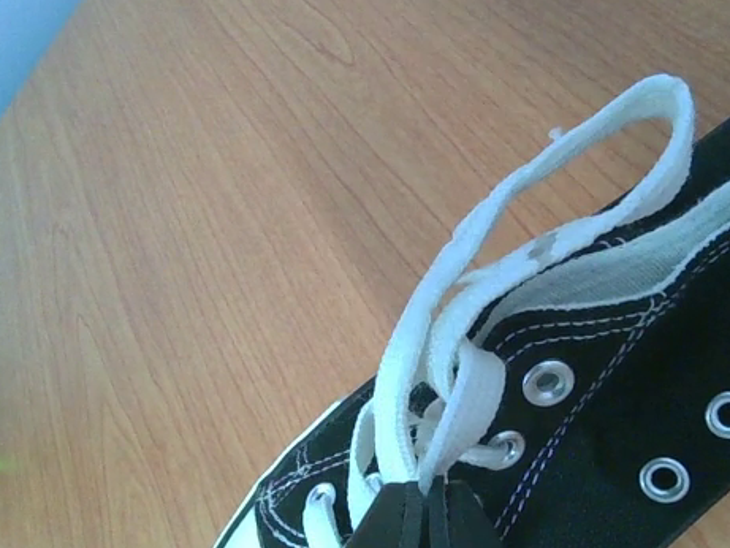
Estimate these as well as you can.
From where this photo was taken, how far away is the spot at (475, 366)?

approximately 4.2 inches

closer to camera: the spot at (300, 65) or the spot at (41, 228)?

the spot at (300, 65)

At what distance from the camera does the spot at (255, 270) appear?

approximately 10.5 inches

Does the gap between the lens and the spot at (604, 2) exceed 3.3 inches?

yes

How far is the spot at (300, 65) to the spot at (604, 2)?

approximately 5.7 inches

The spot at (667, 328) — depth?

approximately 4.5 inches

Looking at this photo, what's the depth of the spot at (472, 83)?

approximately 8.7 inches

